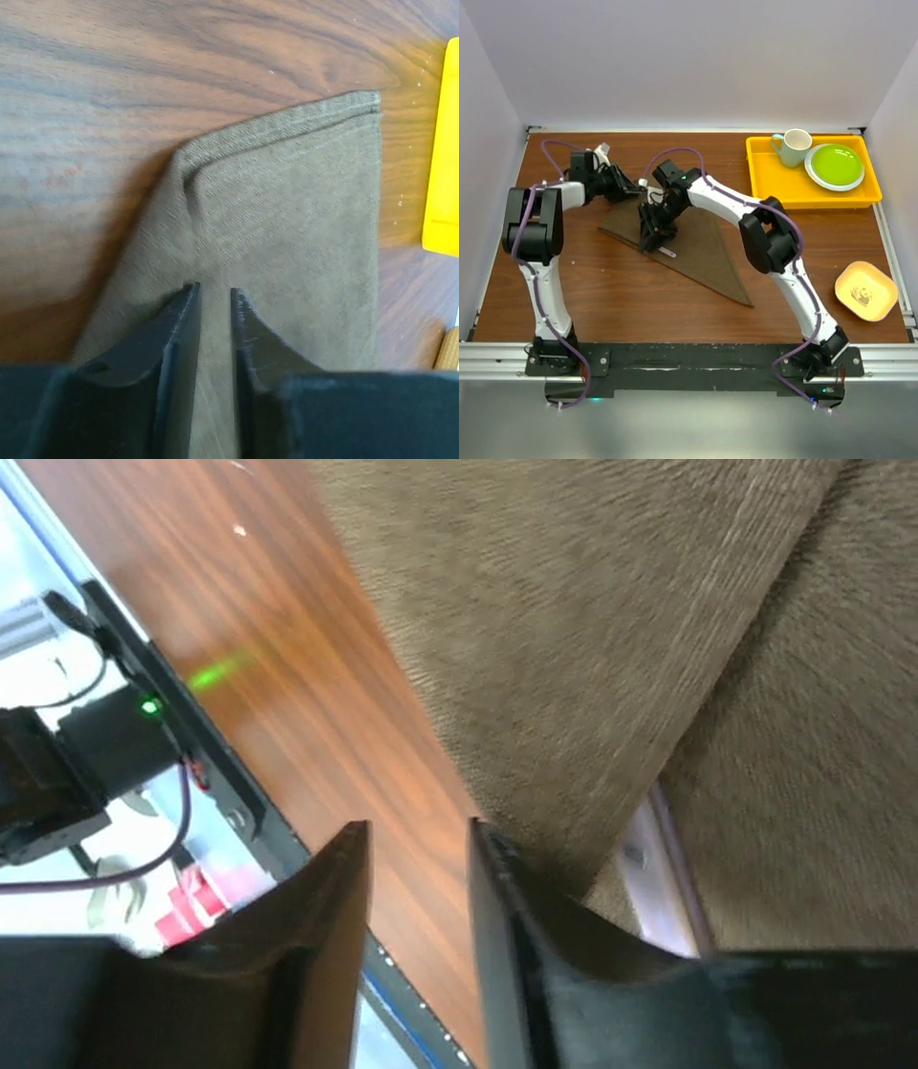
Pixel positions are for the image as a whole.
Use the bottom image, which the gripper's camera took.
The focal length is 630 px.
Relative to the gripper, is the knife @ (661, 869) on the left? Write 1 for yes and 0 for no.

0

